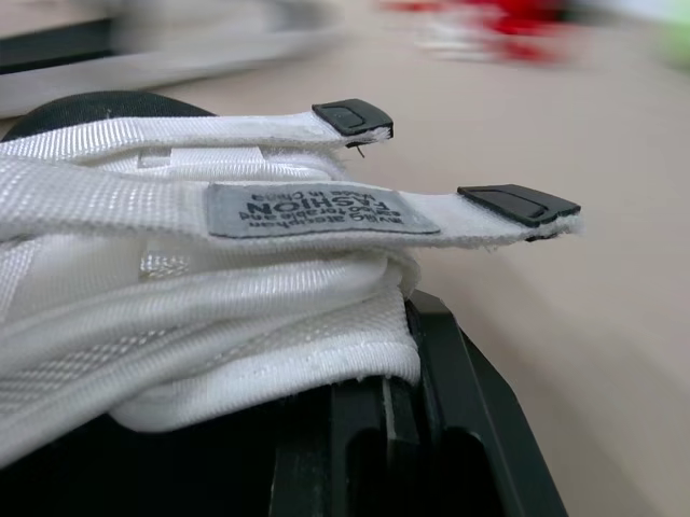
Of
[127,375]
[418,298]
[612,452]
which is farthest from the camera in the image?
[612,452]

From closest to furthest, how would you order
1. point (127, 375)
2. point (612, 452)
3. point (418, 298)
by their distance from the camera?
point (127, 375) → point (418, 298) → point (612, 452)

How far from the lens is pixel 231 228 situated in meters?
0.058

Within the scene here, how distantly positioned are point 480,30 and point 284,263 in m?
0.357

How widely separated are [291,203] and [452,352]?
1.31 inches

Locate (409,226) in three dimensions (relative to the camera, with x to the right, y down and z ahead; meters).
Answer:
(0.010, -0.006, 0.066)

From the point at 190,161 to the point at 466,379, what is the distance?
63mm

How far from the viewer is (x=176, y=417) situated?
54mm

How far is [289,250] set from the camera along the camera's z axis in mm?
62

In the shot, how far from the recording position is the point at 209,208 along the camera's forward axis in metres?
0.061

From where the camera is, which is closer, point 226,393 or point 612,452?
point 226,393

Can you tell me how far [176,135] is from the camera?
8.6 centimetres

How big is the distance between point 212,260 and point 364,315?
0.024m

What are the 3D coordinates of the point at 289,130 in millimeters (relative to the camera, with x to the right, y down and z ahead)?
(-13, -30, 97)

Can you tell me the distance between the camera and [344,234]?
0.200 ft

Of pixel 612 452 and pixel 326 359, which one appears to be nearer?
pixel 326 359

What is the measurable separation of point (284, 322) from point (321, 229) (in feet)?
0.047

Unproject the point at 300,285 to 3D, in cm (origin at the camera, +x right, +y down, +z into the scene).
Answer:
(-0.6, 0.3, 5.9)

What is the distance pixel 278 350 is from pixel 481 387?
2.9 centimetres

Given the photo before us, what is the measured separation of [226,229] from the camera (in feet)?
0.188

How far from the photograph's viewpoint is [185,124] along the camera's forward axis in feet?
0.293

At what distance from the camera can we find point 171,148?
8.5 cm

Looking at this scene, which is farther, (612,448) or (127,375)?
(612,448)
